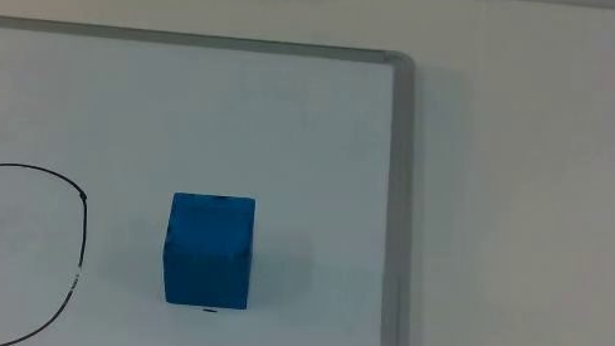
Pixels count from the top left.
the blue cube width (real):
1.9 in
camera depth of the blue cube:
17.4 in
